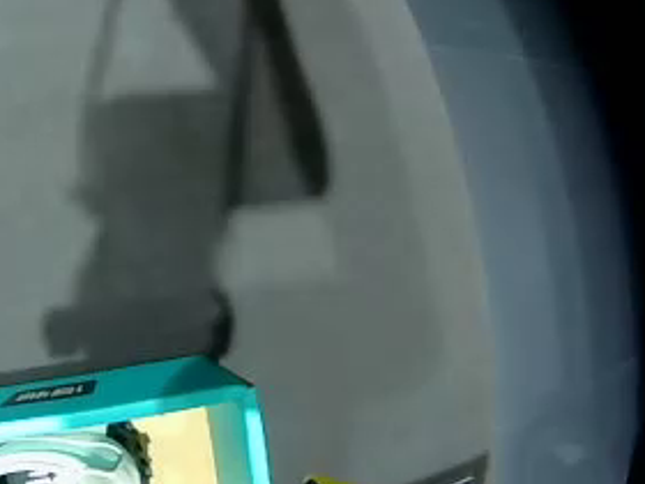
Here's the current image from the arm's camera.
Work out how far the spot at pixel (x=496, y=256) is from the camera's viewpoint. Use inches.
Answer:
61.4 inches, roughly.
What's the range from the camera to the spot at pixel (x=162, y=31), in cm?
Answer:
It's 37.5 centimetres away.
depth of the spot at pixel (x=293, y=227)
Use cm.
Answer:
The depth is 39.4 centimetres.
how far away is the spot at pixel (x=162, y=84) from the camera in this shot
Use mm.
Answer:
It's 369 millimetres away.
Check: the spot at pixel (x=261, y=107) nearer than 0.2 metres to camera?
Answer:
Nope
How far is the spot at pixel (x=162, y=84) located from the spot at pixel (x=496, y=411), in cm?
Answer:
About 43.5 centimetres.
